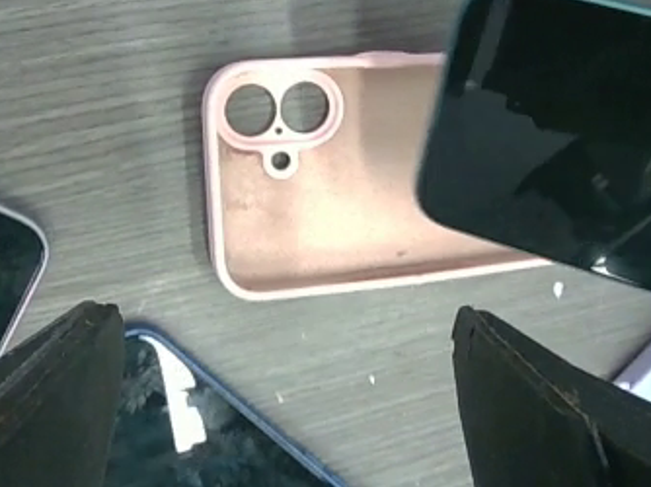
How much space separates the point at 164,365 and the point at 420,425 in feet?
0.334

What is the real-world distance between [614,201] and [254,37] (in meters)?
0.117

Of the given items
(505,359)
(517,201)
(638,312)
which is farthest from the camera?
(638,312)

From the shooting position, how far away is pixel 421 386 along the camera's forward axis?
0.940 feet

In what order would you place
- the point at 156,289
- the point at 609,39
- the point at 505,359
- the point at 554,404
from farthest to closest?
the point at 156,289
the point at 609,39
the point at 505,359
the point at 554,404

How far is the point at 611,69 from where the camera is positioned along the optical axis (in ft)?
0.601

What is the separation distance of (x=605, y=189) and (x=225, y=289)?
0.403ft

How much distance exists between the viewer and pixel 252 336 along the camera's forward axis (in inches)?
10.25

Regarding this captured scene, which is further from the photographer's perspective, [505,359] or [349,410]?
[349,410]

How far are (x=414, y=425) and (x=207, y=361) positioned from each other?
0.084 meters

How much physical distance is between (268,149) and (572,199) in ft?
0.317

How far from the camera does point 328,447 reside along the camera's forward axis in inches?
11.03

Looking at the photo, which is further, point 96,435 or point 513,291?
point 513,291

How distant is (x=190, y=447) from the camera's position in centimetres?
25.5

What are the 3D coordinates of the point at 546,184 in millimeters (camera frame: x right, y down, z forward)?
(57, -15, 199)

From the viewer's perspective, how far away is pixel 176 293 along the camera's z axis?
0.248 meters

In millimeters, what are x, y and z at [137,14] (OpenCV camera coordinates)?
(-56, -68, 224)

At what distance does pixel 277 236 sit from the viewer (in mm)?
254

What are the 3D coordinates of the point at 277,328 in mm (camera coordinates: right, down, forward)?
(-16, 29, 263)

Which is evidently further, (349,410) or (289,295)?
(349,410)

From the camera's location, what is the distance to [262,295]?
254 mm

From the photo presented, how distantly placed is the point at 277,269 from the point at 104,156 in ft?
0.222

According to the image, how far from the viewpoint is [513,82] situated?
192 millimetres
